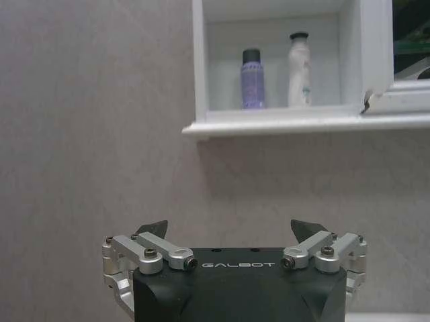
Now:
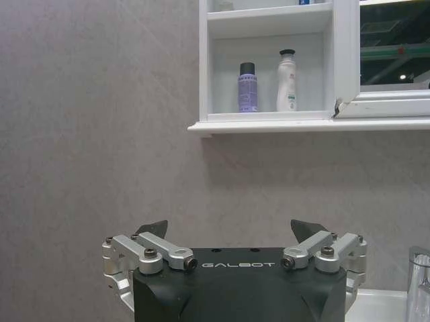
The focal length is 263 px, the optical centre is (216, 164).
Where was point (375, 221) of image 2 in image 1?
[404, 233]
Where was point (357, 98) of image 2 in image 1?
[390, 90]
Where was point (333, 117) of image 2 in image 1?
[362, 113]
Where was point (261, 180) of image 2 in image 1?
[270, 188]
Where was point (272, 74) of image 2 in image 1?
[281, 62]
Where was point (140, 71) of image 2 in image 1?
[121, 62]
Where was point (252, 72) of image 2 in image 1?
[258, 61]
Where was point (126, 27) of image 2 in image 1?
[103, 10]
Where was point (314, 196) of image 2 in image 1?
[332, 206]
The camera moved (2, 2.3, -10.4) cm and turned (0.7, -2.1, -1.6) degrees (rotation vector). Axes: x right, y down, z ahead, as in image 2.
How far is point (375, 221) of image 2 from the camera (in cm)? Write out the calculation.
Match in image 1: (404, 233)
Lens distortion: small
With the camera's turn undone = (404, 233) rotated by (-0.7, 2.1, 1.6) degrees = (418, 244)
Disparity in x = 418 - 375 = 43 px
Pixels from centre = 418 - 216 = 202 px
Depth = (focal length · move right - pixels from centre · move ahead) / disparity = (263 · 2 - 202 · (-10.4)) / 43 = (526 - (-2100.8)) / 43 = 2626.8 / 43 = 61.1 cm
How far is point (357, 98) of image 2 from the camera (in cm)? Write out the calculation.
Match in image 1: (390, 90)
Lens distortion: small
With the camera's turn undone = (390, 90) rotated by (-0.7, 2.1, 1.6) degrees = (406, 97)
Disparity in x = 406 - 357 = 49 px
Pixels from centre = 406 - 216 = 190 px
Depth = (focal length · move right - pixels from centre · move ahead) / disparity = (263 · 2 - 190 · (-10.4)) / 49 = (526 - (-1976)) / 49 = 2502 / 49 = 51.1 cm
